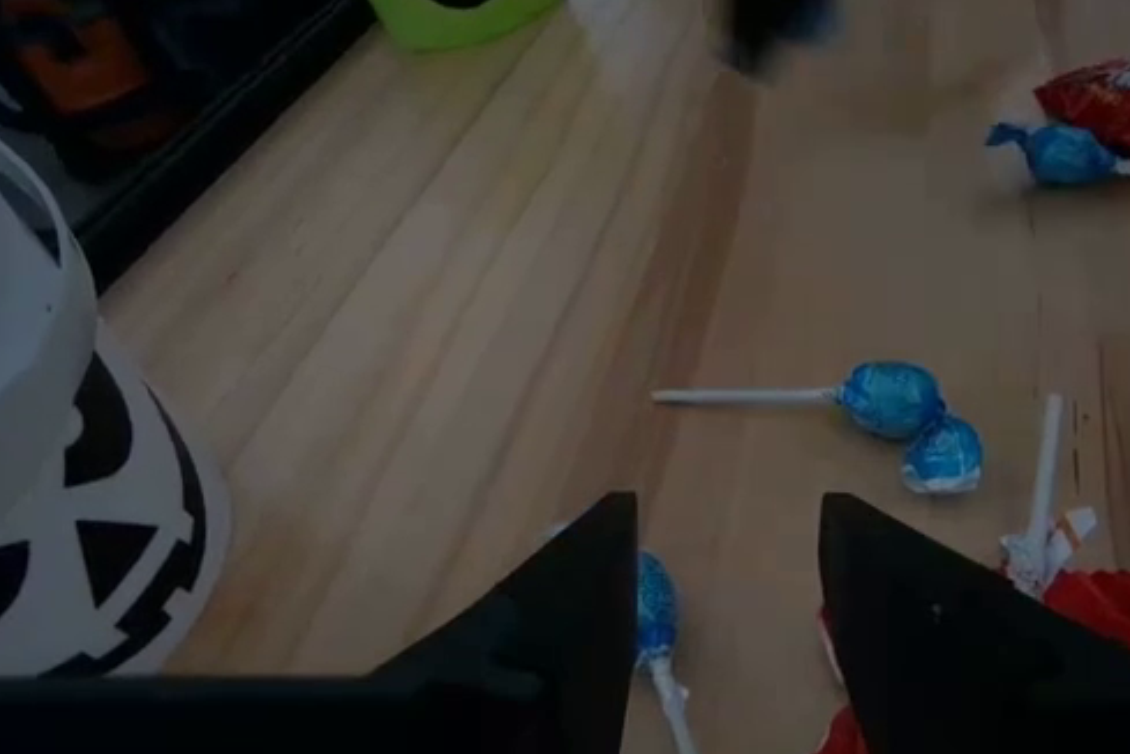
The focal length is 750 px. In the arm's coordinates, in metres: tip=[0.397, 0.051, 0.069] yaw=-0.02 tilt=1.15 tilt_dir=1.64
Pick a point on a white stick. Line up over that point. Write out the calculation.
White stick: pixel (668, 688)
Spot straight below the gripper: (779, 719)
Gap right in the image ≈ -0.023 m
Gap up in the image ≈ 0.007 m
Image right, in the arm's axes = (cos(yaw), sin(yaw)) = (cos(-0.02), sin(-0.02)) = (1.000, -0.020)
Image up, in the arm's axes = (-sin(yaw), cos(yaw)) = (0.020, 1.000)
Move = gap right · image right + gap up · image up = -0.023 · (1.000, -0.020) + 0.007 · (0.020, 1.000) = (-0.023, 0.007) m
Goal = tip + move = (0.397, 0.051) + (-0.023, 0.007) = (0.374, 0.058) m
Length of the move = √((-0.023)² + 0.007²) = 0.024 m
Lined up already (within 0.02 m)? 0.024 ≥ 0.02, so no
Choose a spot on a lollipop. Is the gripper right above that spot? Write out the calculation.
Lollipop: pixel (1068, 160)
Spot straight below the gripper: (779, 719)
Gap right in the image ≈ 0.110 m
Gap up in the image ≈ 0.160 m
Image right, in the arm's axes = (cos(yaw), sin(yaw)) = (cos(-0.02), sin(-0.02)) = (1.000, -0.020)
Image up, in the arm's axes = (-sin(yaw), cos(yaw)) = (0.020, 1.000)
Move = gap right · image right + gap up · image up = 0.110 · (1.000, -0.020) + 0.160 · (0.020, 1.000) = (0.113, 0.158) m
Goal = tip + move = (0.397, 0.051) + (0.113, 0.158) = (0.510, 0.209) m
Length of the move = √(0.113² + 0.158²) = 0.194 m
Lined up (within 0.02 m)? 0.194 ≥ 0.02, so no
